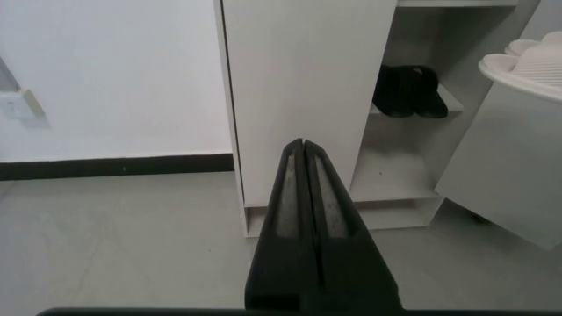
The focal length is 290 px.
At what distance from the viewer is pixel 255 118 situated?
1.840ft

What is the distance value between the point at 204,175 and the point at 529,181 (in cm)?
91.1

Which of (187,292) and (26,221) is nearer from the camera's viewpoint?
(187,292)

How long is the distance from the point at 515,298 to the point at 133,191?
117.1cm

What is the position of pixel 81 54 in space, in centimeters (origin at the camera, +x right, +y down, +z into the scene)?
(-52.3, -28.3, 75.1)

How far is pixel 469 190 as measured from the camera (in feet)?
2.339

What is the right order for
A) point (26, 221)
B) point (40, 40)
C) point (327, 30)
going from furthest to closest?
point (26, 221), point (40, 40), point (327, 30)

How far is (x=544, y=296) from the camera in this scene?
752 mm

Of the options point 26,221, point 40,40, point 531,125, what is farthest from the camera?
point 26,221

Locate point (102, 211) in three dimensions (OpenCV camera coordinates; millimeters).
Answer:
(-568, 159, 915)

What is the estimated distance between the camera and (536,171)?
1.940ft

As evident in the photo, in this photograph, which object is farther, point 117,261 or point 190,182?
point 190,182

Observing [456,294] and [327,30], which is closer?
[327,30]

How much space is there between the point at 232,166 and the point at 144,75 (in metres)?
0.405

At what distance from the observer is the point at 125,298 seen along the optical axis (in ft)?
2.380

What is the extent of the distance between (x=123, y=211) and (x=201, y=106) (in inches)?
16.63

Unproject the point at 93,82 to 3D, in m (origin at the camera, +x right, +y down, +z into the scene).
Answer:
(-0.523, -0.223, 0.802)

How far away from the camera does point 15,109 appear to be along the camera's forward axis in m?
0.803

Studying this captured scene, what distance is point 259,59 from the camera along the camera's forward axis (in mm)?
484

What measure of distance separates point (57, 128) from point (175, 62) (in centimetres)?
45.0

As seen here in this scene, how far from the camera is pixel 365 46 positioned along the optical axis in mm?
490

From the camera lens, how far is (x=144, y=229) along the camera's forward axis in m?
0.872

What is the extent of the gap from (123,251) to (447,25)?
42.77 inches
